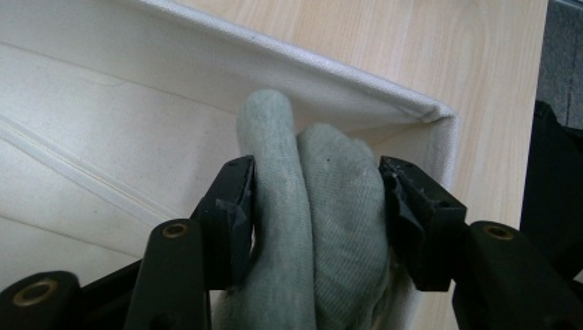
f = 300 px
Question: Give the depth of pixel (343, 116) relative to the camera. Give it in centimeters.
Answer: 12.7 cm

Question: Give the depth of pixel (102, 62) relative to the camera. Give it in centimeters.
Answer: 16.6 cm

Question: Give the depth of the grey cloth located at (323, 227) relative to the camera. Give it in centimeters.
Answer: 8.3 cm

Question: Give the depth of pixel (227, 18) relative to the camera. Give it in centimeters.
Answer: 21.0 cm

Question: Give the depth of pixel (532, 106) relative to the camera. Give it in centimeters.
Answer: 22.5 cm

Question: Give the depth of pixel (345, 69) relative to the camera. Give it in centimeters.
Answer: 9.5 cm

